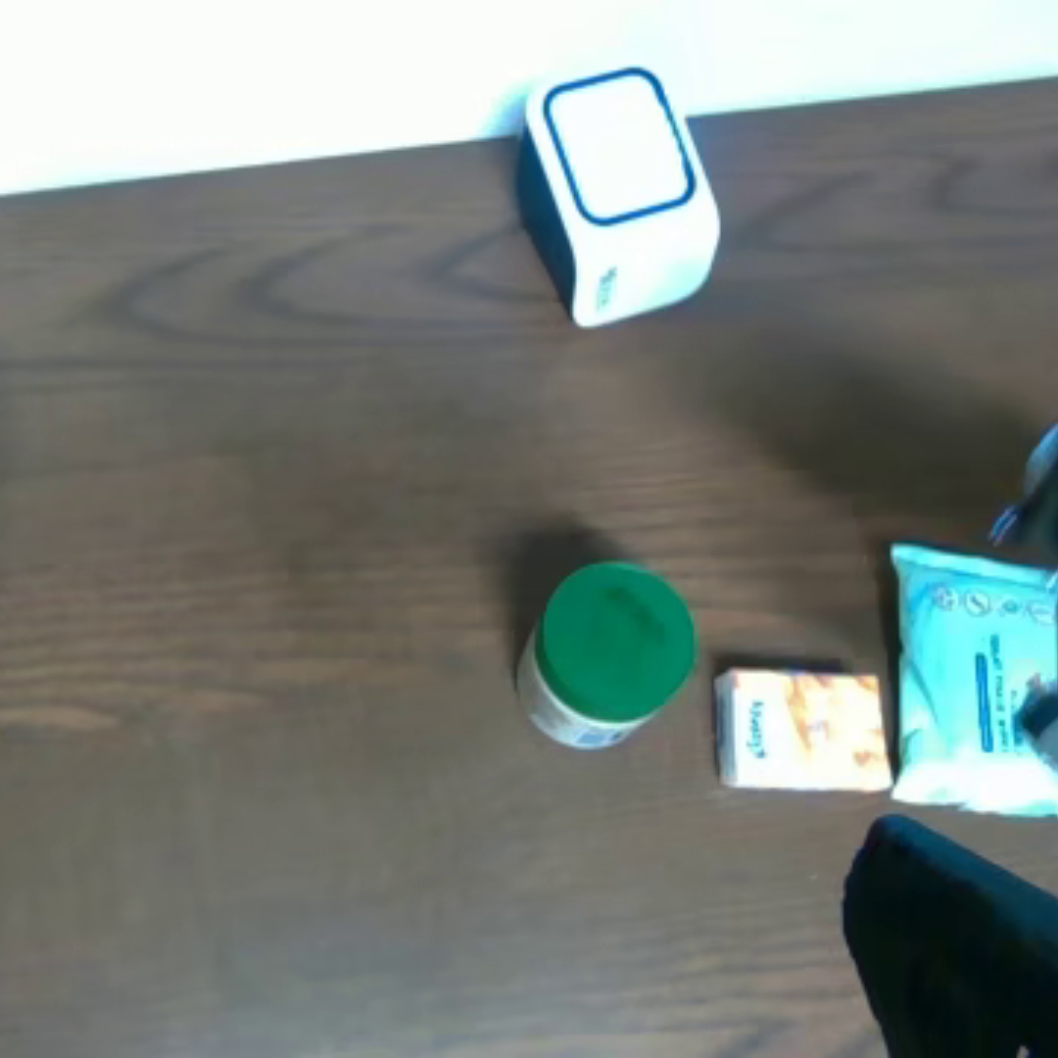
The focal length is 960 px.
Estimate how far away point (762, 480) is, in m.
0.532
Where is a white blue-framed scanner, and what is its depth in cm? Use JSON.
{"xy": [621, 216], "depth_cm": 52.4}
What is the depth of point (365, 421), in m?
0.545
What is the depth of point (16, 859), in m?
0.448
